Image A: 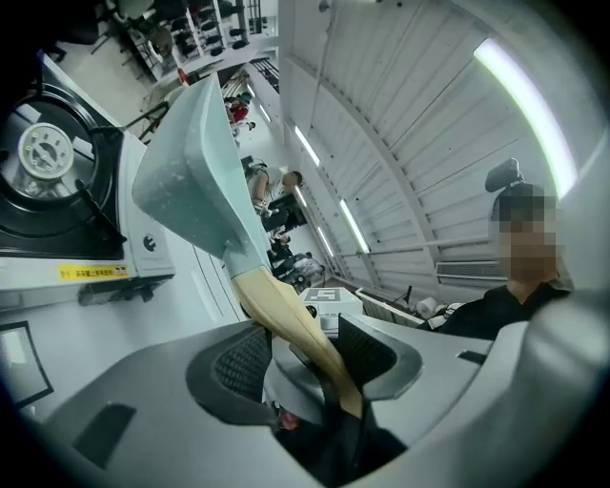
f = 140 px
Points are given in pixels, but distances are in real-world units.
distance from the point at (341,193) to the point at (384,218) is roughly 1.43 m
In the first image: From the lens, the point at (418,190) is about 1.53 m away.
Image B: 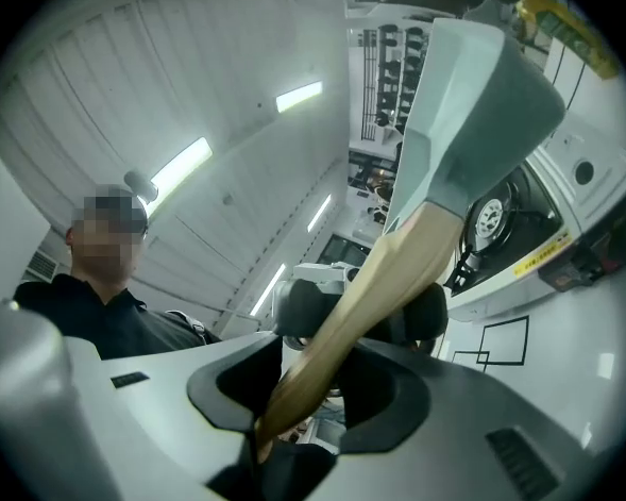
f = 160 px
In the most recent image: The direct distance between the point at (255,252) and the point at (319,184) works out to 2.33 m.
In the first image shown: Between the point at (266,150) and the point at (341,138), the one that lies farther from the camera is the point at (266,150).
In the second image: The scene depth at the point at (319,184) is 3.86 m.
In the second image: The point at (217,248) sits 2.05 m from the camera.
